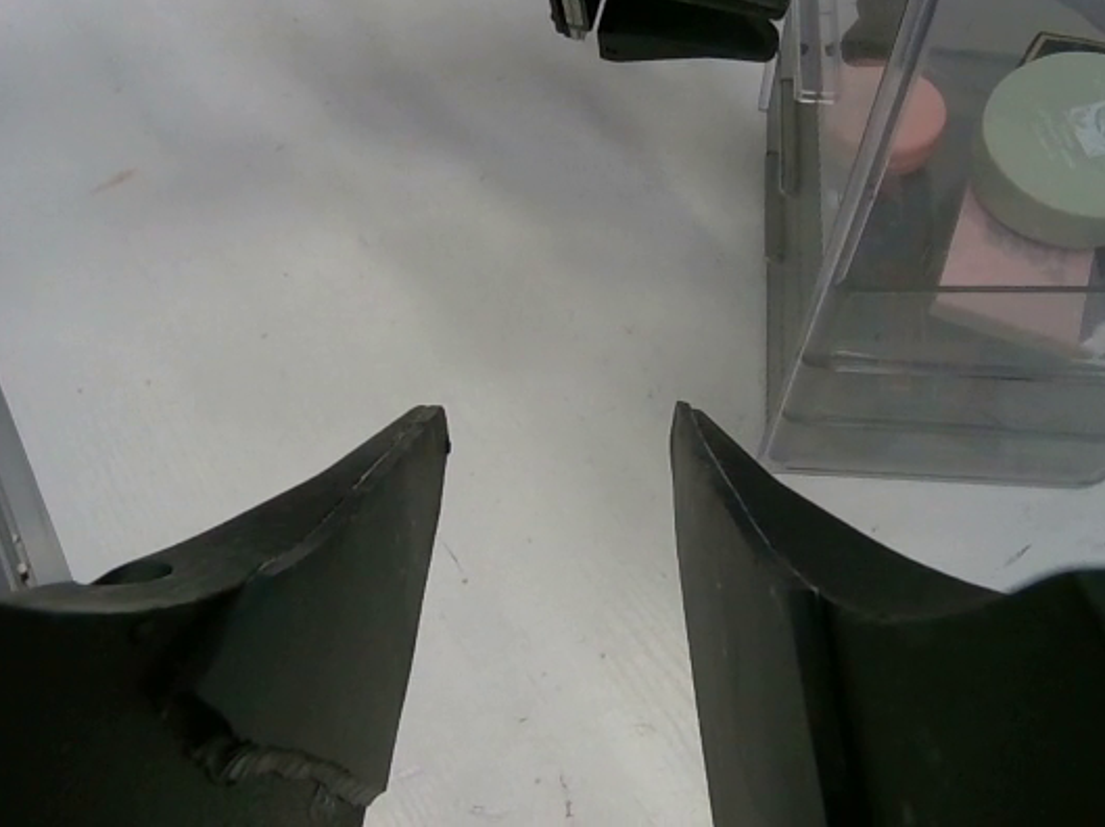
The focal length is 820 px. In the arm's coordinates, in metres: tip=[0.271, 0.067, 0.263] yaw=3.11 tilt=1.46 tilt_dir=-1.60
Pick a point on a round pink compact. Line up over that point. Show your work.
Round pink compact: at (928, 132)
Going straight down, the gripper lands at: (592, 681)
Error right in the image ≈ 0.142 m
Error up in the image ≈ 0.192 m
Image right, in the arm's axes = (cos(yaw), sin(yaw)) = (cos(3.11), sin(3.11)) = (-1.000, 0.032)
Image up, in the arm's axes = (-sin(yaw), cos(yaw)) = (-0.032, -1.000)
Move = error right × image right + error up × image up = 0.142 × (-1.000, 0.032) + 0.192 × (-0.032, -1.000) = (-0.148, -0.187) m
Goal = tip + move = (0.271, 0.067) + (-0.148, -0.187) = (0.123, -0.120) m
Length of the move = √((-0.148)² + (-0.187)²) = 0.238 m
Lined up before the move (within 0.02 m)? 0.238 ≥ 0.02, so no
